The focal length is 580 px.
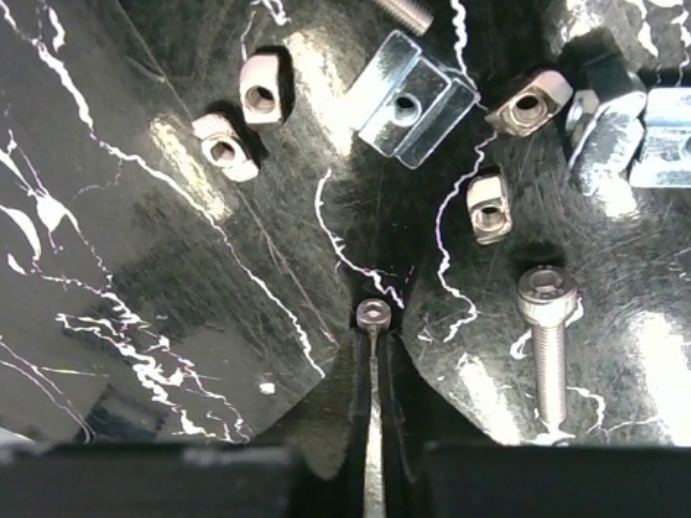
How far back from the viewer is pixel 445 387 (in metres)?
0.156

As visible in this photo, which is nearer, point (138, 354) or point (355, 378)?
point (355, 378)

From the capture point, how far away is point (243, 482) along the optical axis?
3.3 centimetres

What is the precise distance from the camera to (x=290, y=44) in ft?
0.360

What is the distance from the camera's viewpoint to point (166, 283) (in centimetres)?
15.2

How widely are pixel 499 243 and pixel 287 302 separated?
2.19 inches

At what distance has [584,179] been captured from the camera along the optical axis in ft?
0.310

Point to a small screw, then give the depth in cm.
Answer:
(374, 312), 14.4 cm

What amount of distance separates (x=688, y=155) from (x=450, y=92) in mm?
44

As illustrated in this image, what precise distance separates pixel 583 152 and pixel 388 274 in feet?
0.189

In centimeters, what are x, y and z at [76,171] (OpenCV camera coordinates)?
(-6.2, -2.0, 13.6)

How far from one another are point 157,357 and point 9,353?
50 mm

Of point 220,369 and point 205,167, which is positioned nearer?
point 205,167

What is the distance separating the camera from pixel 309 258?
0.455ft

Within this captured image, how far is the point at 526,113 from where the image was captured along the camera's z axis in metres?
0.106

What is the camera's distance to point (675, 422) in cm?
14.9

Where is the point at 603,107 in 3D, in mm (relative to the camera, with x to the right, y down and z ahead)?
(40, -24, 88)
